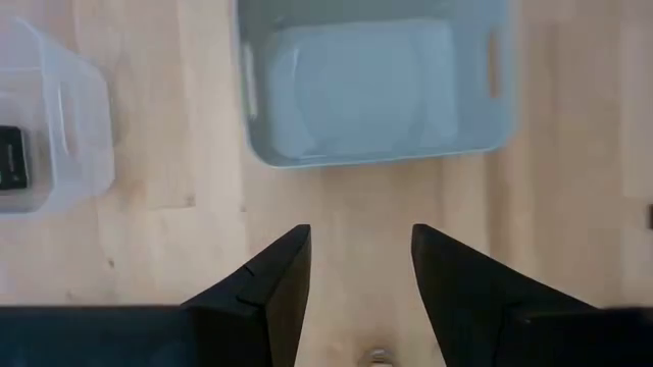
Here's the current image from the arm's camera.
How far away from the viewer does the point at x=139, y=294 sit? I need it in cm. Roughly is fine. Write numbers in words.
Thirty-two centimetres
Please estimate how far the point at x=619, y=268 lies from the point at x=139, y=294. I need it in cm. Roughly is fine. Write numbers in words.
Forty-eight centimetres
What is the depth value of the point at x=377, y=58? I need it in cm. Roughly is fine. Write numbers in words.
Thirty-one centimetres
